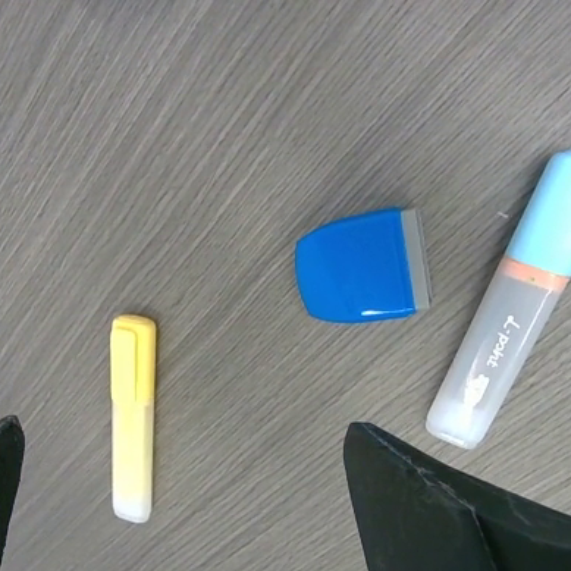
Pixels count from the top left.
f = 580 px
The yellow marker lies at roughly 289 mm from the camera.
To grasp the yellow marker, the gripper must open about 21 mm.
